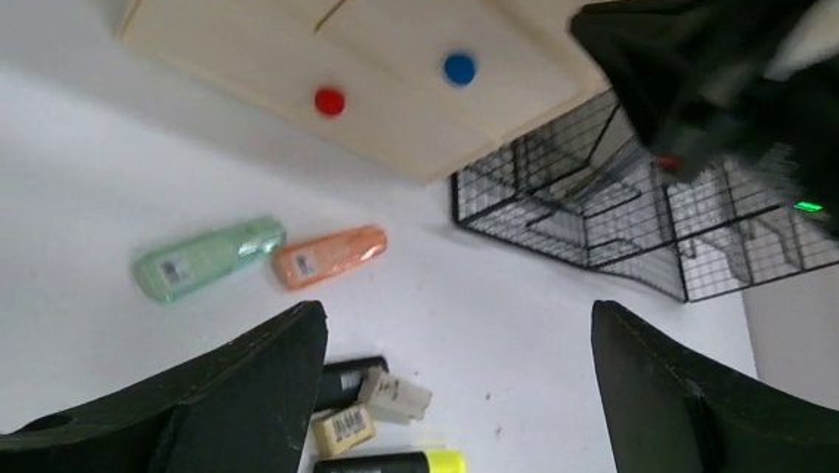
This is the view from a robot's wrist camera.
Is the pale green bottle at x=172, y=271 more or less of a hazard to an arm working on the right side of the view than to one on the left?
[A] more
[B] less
B
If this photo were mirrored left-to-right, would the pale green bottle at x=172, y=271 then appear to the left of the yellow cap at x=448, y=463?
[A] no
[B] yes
A
